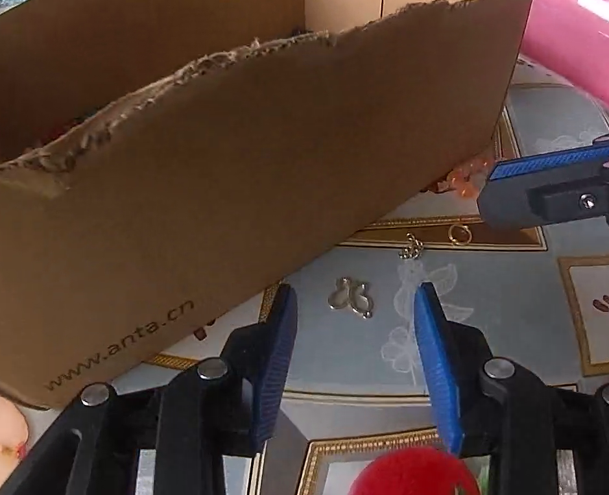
### How far off is the spot at 302,146 from whoever took this picture?
From the lens, the spot at 302,146 is about 13.1 centimetres away.

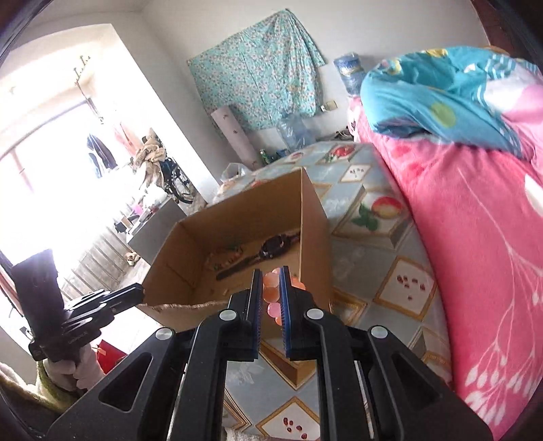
### How far off is the spot at 169,143 from whoever took this picture?
From the lens, the spot at 169,143 is about 178.6 centimetres away.

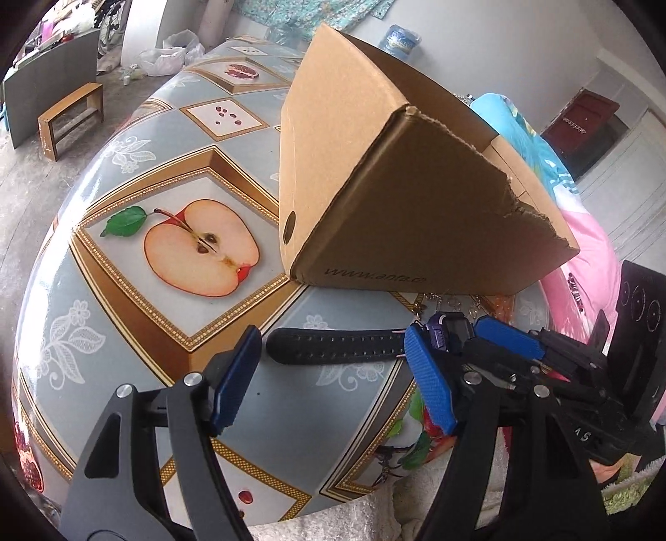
### How far off is the spot at 308,338 from whoever took this picture?
From the lens, the spot at 308,338 is about 13.0 centimetres away.

